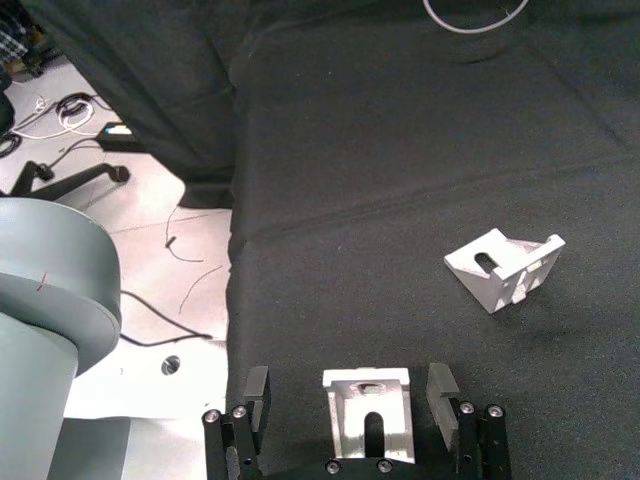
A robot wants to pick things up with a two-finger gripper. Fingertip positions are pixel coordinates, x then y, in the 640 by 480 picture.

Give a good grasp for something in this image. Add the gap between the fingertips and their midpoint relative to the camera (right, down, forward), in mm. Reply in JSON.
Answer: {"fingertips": [[448, 291], [539, 239]], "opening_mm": 57, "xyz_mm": [92, 12, 204]}

